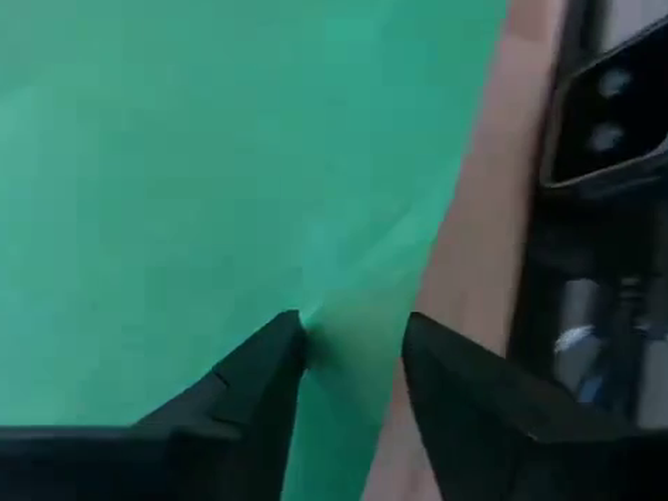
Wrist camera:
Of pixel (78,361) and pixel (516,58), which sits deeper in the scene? Pixel (516,58).
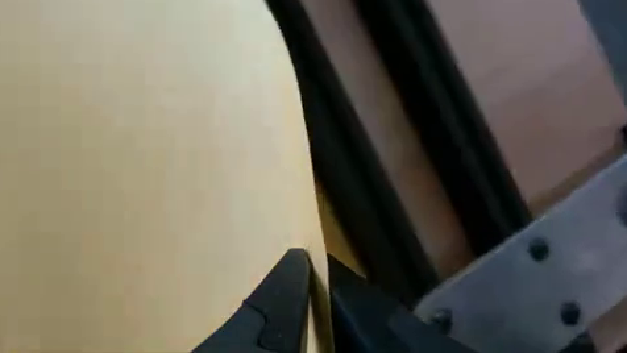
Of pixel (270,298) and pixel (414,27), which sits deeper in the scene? Pixel (414,27).
